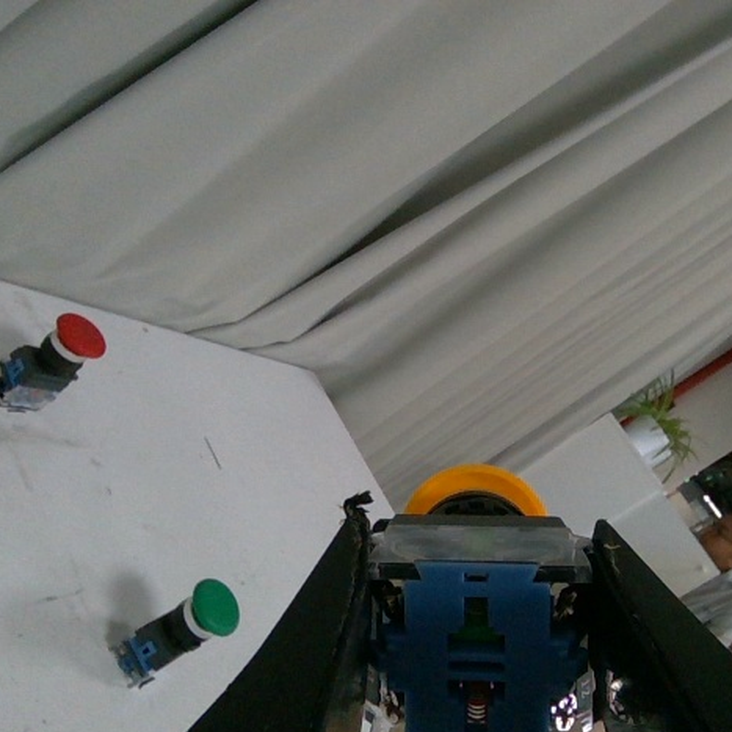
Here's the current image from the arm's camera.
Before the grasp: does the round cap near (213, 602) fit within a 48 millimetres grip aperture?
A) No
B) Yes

B) Yes

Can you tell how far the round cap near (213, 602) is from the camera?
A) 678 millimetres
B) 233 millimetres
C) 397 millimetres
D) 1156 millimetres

C) 397 millimetres

